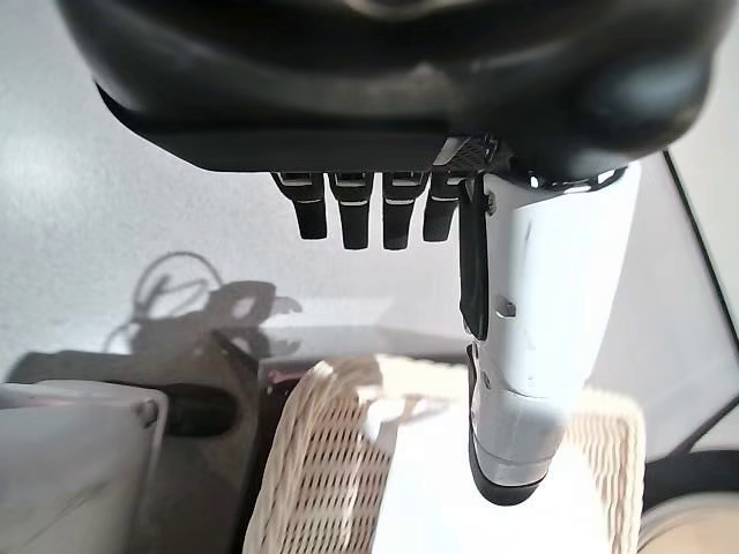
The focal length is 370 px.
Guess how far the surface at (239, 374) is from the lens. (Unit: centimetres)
The camera is 52.9 centimetres from the surface at (239, 374).

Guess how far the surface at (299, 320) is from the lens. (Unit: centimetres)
The camera is 58.0 centimetres from the surface at (299, 320).

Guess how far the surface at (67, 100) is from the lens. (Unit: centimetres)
The camera is 50.8 centimetres from the surface at (67, 100).

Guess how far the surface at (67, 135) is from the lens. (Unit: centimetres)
The camera is 50.0 centimetres from the surface at (67, 135).

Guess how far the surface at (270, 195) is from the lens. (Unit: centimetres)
The camera is 59.5 centimetres from the surface at (270, 195).

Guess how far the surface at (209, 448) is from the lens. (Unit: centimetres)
The camera is 49.7 centimetres from the surface at (209, 448).

